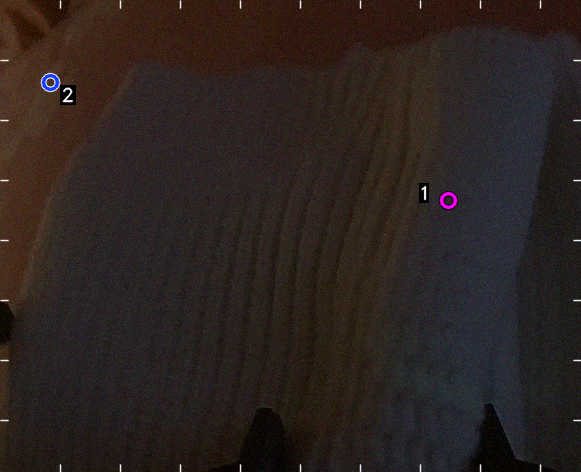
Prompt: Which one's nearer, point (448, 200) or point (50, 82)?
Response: point (448, 200)

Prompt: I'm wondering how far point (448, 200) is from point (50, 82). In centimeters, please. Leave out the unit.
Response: 52

